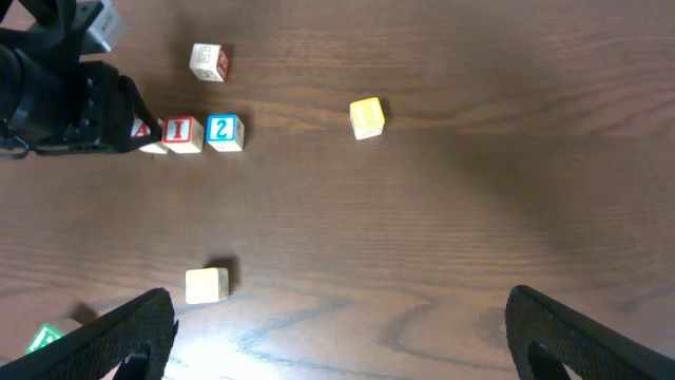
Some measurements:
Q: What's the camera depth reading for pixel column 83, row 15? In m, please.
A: About 0.269 m
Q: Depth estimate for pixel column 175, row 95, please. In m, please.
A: About 0.398 m
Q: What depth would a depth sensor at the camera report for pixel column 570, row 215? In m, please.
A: About 0.348 m
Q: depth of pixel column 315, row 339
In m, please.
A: About 0.330 m
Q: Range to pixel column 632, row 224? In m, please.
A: About 0.343 m
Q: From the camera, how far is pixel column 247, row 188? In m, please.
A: About 0.368 m
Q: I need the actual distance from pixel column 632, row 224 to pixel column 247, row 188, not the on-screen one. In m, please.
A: About 0.398 m
